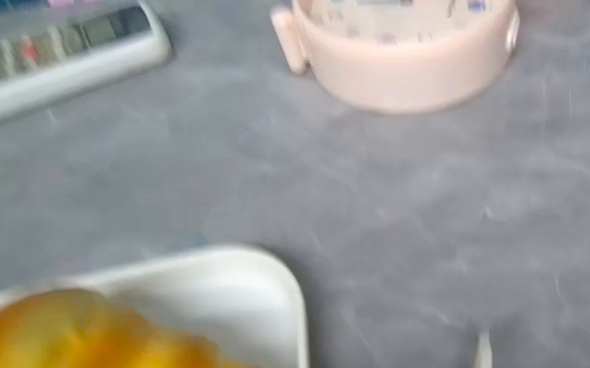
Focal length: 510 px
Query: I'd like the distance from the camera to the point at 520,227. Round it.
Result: 0.21m
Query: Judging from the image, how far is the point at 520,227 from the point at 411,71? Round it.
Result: 0.10m
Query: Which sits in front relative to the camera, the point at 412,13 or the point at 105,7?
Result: the point at 412,13
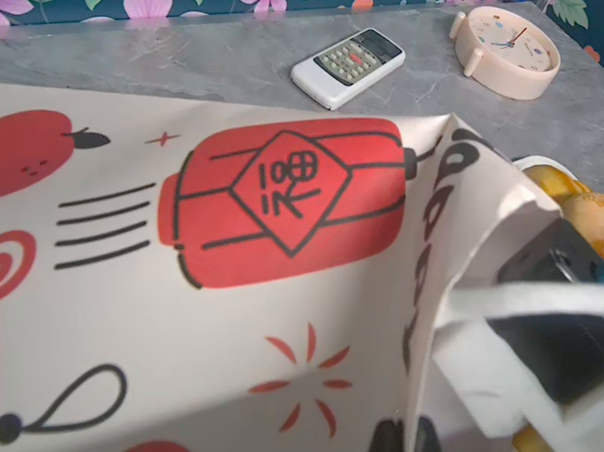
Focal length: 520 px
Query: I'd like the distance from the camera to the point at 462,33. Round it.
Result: 0.56m
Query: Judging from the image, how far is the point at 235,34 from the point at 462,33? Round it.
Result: 0.26m
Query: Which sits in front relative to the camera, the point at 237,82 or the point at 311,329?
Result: the point at 311,329
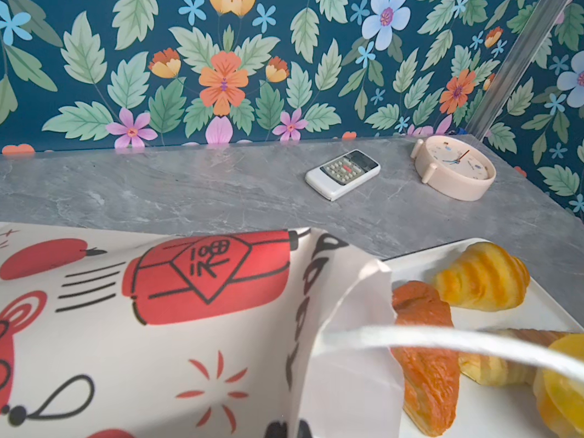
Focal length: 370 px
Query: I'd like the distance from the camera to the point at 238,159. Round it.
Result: 0.52m
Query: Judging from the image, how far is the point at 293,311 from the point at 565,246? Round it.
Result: 0.62m
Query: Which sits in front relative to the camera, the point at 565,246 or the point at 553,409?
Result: the point at 553,409
